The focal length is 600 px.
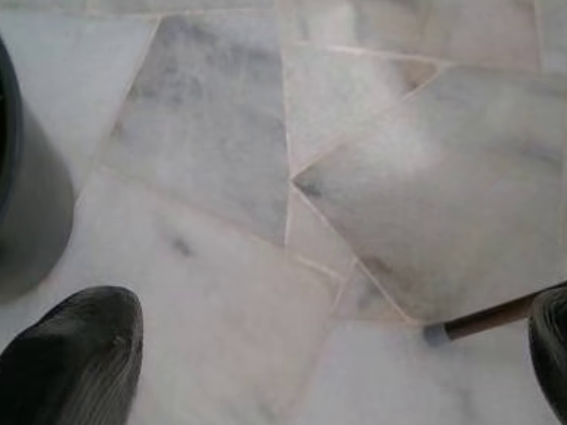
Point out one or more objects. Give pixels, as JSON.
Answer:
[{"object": "bin", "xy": [39, 195]}]

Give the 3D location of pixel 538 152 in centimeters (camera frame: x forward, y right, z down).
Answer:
(73.9, 30.3, -7.1)

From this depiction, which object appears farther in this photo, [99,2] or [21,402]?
[99,2]

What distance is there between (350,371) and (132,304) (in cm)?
60.5

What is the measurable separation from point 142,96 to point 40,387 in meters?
0.662

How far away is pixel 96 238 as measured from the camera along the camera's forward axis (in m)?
0.661

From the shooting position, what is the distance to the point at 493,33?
755 millimetres

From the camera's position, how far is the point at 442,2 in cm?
75.2

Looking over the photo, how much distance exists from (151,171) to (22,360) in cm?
62.8

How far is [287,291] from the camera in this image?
676 mm

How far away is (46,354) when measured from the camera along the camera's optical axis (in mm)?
68

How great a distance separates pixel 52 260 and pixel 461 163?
0.478 metres

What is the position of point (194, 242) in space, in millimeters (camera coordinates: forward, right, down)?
(673, -102, 34)

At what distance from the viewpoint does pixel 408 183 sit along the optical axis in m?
0.713

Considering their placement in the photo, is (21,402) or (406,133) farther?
(406,133)

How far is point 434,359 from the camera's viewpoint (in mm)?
681

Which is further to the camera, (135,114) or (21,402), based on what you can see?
(135,114)

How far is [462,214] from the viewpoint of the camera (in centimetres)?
71.4
